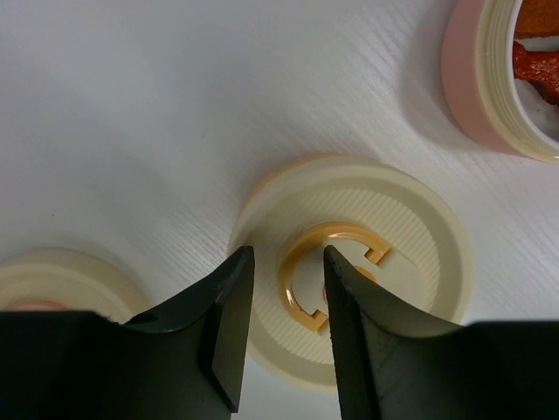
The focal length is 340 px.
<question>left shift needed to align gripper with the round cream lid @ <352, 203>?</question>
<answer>No</answer>
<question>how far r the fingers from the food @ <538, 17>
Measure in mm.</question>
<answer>Approx. 169 mm</answer>
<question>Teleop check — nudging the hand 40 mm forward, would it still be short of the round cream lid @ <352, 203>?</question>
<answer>No</answer>
